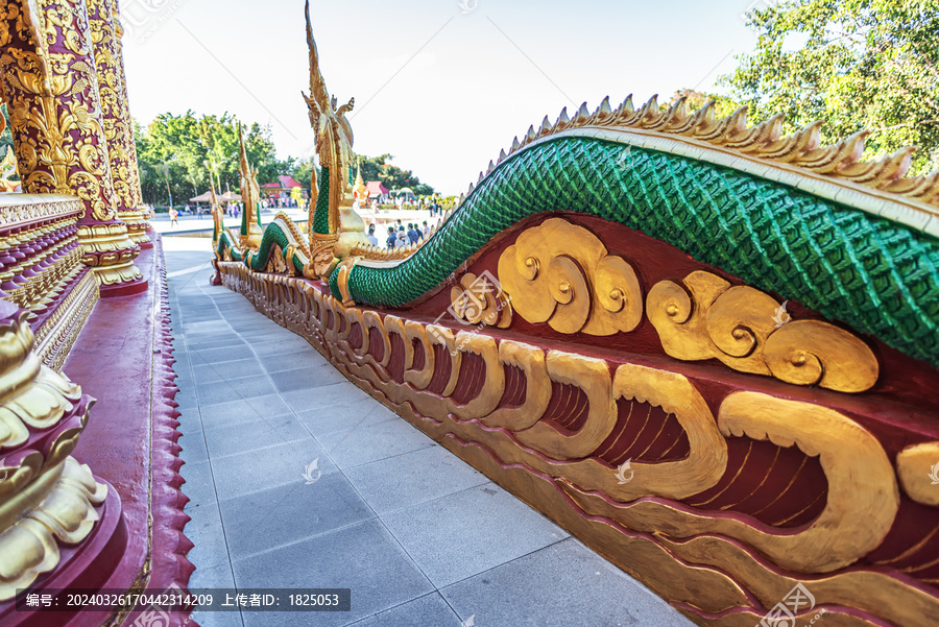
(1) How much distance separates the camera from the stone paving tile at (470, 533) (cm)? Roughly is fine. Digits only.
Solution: 188
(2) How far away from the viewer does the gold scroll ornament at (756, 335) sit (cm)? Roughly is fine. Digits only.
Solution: 143
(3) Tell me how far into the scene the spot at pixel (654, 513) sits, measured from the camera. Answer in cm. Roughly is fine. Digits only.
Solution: 161
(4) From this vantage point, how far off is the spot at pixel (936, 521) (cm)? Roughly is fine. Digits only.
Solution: 120
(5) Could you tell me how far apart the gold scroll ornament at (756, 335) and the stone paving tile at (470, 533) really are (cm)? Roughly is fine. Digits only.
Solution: 111
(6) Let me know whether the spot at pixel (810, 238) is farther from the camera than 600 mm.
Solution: Yes.
